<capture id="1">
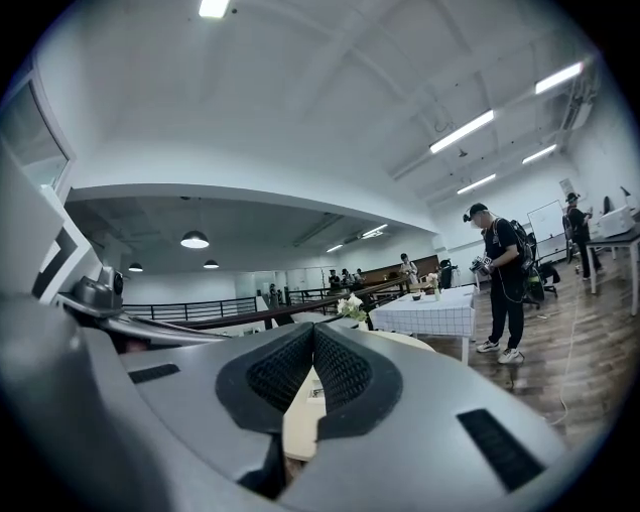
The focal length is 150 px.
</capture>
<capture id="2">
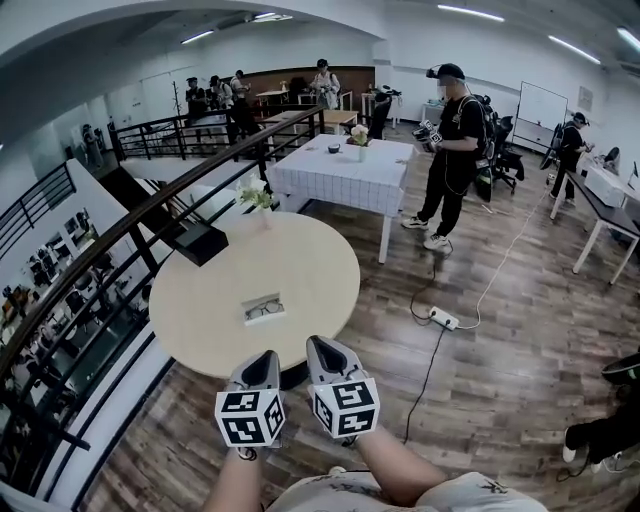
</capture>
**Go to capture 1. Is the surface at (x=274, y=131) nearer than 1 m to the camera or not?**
No.

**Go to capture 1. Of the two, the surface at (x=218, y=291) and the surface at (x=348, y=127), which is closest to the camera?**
surface at (x=348, y=127)

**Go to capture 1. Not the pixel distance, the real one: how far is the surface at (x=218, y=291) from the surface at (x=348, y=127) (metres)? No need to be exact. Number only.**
6.4

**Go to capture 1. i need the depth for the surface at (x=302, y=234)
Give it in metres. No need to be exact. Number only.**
6.3

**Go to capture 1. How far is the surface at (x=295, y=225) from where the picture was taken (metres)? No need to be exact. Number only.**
5.4

